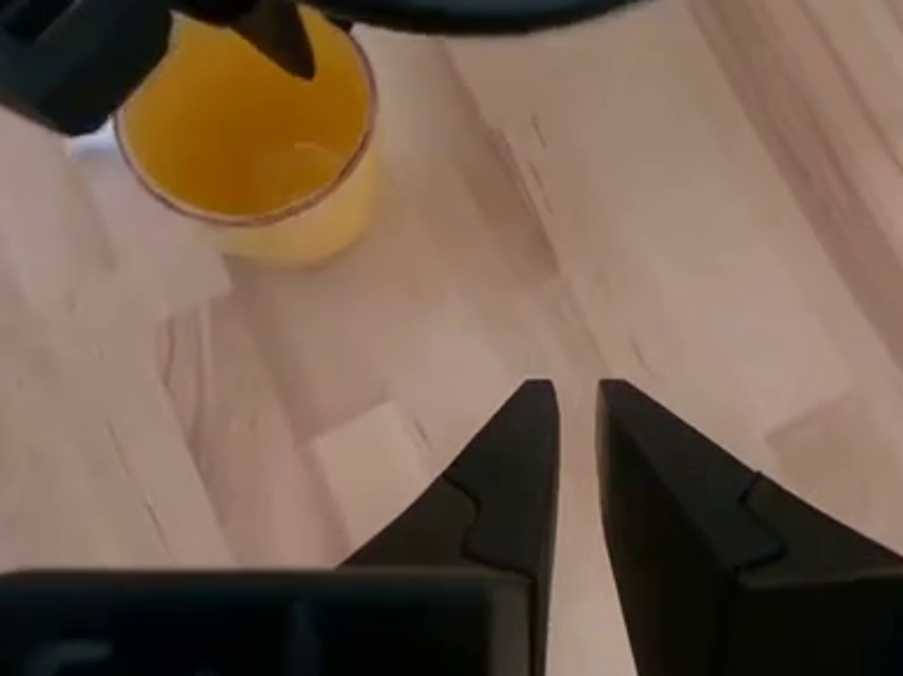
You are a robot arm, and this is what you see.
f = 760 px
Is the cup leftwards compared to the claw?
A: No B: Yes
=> B
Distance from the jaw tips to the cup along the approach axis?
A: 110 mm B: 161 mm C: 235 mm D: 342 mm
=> C
